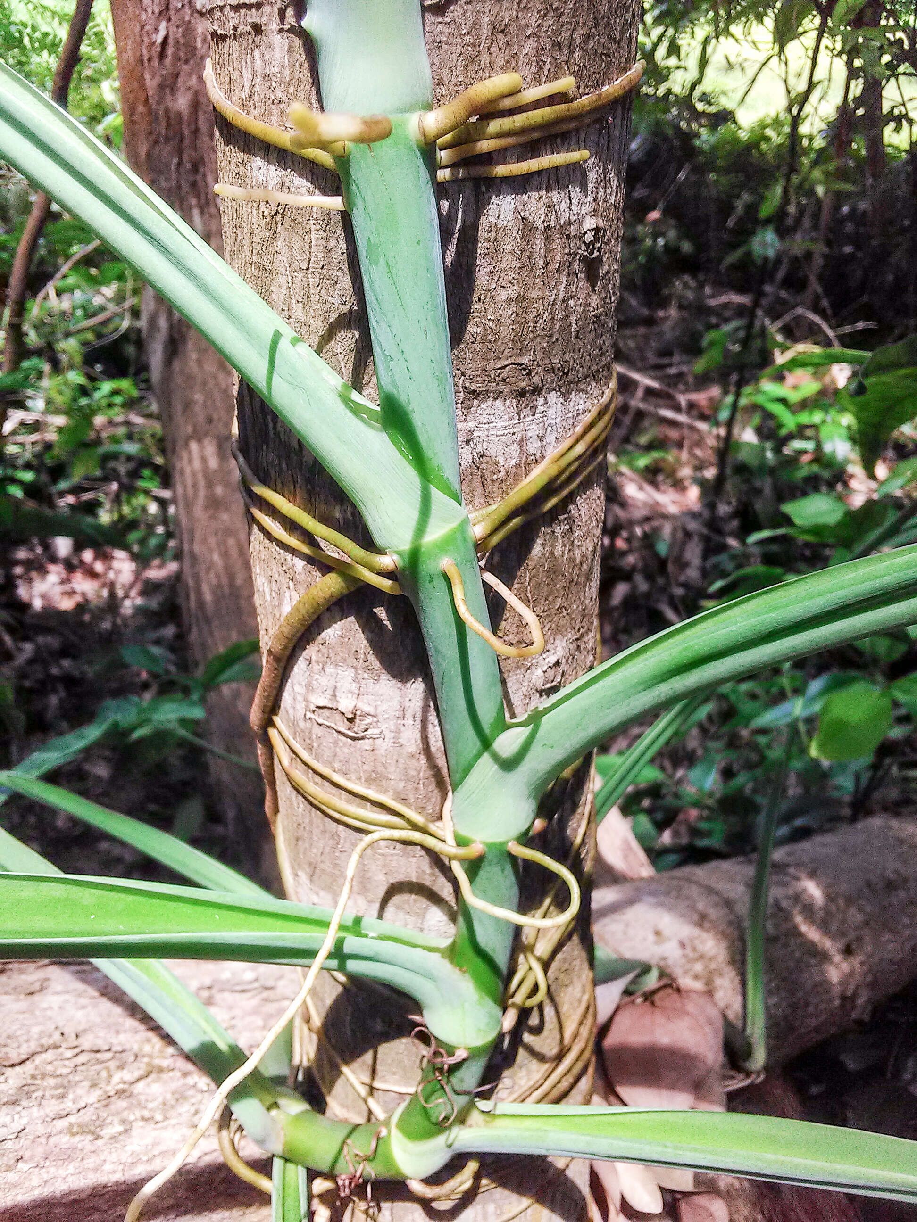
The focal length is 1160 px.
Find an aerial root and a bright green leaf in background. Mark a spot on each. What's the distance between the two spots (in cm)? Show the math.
Aerial root: pixel (544, 114), depth ~ 36.2 cm
Bright green leaf in background: pixel (852, 722), depth ~ 66.5 cm
Gap across the image ~ 29.8 cm
Depth gap = 66.5 - 36.2 = 30.3 cm
Distance = sqrt(gap across the image**2 + depth gap**2) = sqrt(29.8**2 + 30.3**2) = 42.5 cm
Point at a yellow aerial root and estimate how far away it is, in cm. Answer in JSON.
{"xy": [480, 627], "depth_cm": 36.1}
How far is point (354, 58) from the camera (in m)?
0.334
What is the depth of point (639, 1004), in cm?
59.0
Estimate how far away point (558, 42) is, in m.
0.368
